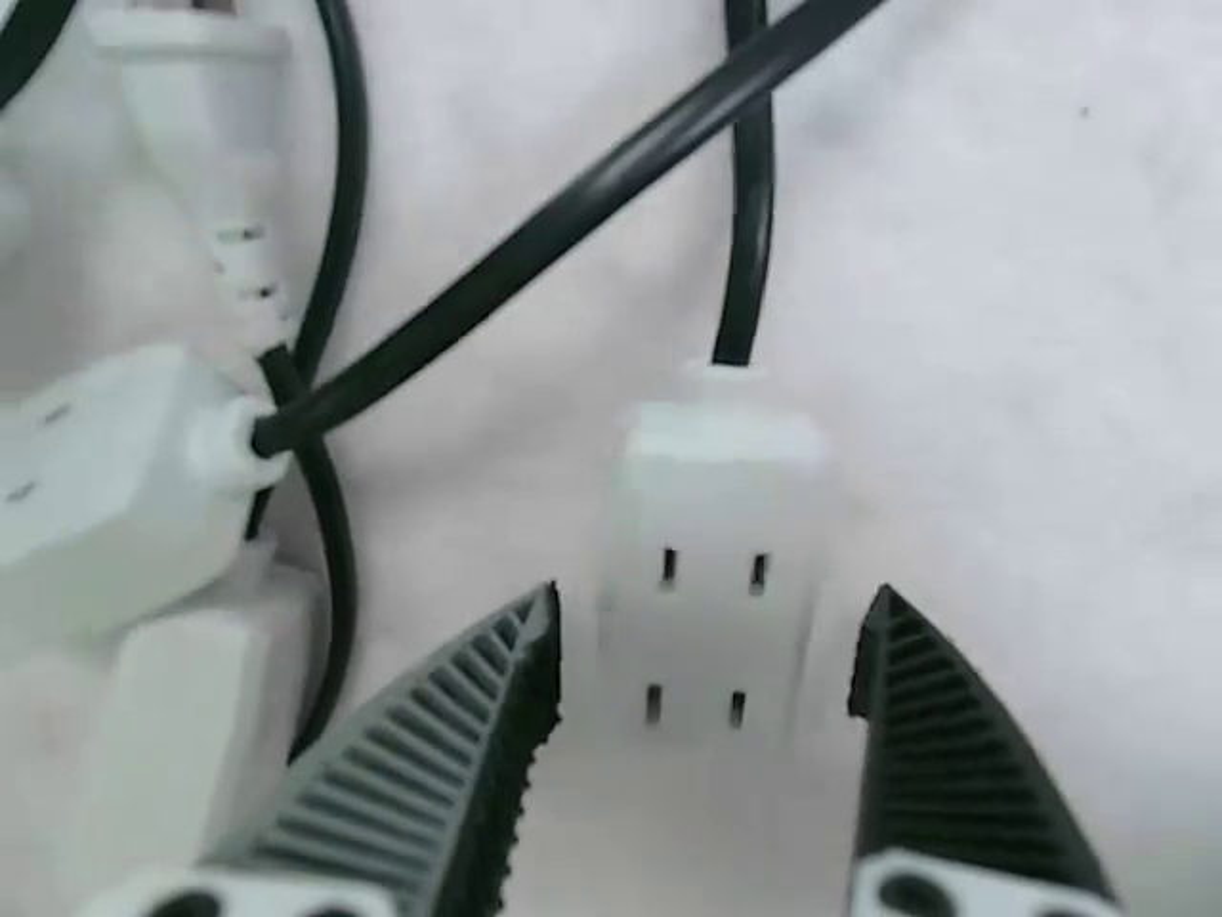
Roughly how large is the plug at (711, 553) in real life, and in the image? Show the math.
Actual span ≈ 5.1 cm
Edges: (692, 741), (730, 367)
Apparent span = sqrt((730 - 692)^2 + (741 - 367)^2) = 376 px
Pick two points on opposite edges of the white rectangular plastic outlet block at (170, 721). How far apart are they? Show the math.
Actual span ≈ 2.6 cm
Edges: (103, 704), (287, 753)
Apparent span = sqrt((287 - 103)^2 + (753 - 704)^2) = 190 px
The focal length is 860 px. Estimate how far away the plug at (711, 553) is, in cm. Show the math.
Depth = focal length * actual span / apparent span = 860 * 5.1 / 376 = 11.7 cm
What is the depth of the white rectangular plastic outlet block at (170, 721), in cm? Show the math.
Depth = focal length * actual span / apparent span = 860 * 2.6 / 190 = 11.8 cm
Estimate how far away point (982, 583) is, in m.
0.14
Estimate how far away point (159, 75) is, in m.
0.09
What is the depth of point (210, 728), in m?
0.12
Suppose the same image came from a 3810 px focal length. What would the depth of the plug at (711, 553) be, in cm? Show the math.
Depth = focal length * actual span / apparent span = 3810 * 5.1 / 376 = 51.7 cm
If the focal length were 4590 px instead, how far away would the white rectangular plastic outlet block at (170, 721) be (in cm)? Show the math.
Depth = focal length * actual span / apparent span = 4590 * 2.6 / 190 = 62.8 cm
